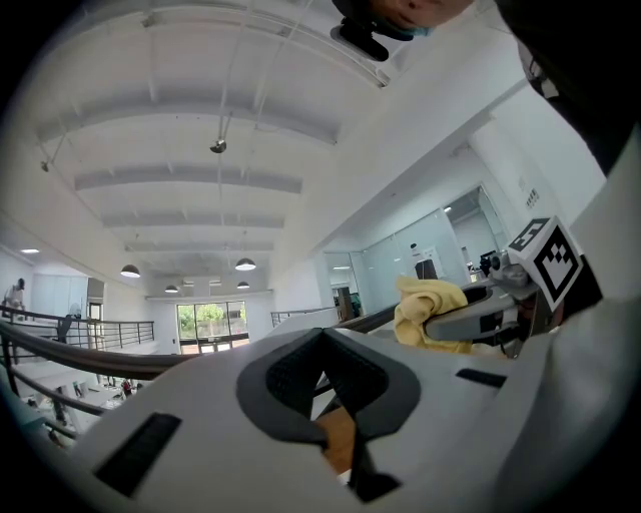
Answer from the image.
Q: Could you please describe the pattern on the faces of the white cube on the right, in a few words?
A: Black-and-white square fiducial markers
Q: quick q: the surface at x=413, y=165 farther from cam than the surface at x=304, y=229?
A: Nope.
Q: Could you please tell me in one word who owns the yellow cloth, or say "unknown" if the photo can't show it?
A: Unknown
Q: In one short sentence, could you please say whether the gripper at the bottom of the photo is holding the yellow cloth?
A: No, the yellow cloth is away from the gripper's jaws.
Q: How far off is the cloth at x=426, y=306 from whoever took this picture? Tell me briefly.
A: Approximately 0.14 m.
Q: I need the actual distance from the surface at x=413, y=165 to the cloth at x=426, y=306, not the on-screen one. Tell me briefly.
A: Just about 1.65 m.
